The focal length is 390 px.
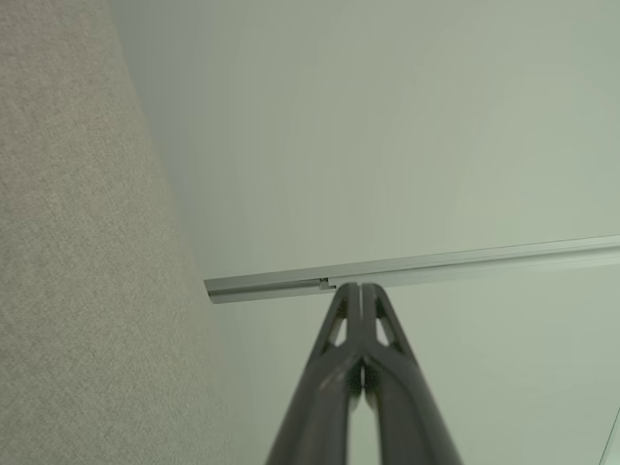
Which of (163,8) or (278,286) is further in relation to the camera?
(278,286)

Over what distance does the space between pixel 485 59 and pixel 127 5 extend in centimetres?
53.7

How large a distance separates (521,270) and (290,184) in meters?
0.506

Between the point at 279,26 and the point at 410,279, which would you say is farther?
the point at 410,279

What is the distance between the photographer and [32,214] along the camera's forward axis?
0.226 meters

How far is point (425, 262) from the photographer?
30.38 inches

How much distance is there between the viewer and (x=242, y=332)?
0.871m

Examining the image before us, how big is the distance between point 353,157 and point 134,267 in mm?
459

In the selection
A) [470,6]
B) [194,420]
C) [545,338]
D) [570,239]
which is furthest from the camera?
[545,338]

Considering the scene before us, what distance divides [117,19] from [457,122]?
53.9 centimetres

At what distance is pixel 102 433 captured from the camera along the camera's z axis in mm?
241

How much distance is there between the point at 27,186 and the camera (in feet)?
0.742

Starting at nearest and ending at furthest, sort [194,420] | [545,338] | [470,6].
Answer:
[194,420], [470,6], [545,338]

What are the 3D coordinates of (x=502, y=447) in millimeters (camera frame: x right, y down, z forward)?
(565, 636, 1021)

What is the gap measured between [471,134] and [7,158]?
63.3cm

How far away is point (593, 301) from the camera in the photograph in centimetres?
79.3

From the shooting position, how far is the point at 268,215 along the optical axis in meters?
0.745

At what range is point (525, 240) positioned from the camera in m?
0.731

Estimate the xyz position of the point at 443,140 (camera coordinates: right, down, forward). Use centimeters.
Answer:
(23.4, -16.3, 66.8)

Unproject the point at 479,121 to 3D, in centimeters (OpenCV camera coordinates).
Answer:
(29.0, -19.3, 64.8)

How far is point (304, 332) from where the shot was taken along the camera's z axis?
867 millimetres

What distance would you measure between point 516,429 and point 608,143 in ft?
2.654

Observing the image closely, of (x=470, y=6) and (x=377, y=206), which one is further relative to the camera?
(x=377, y=206)
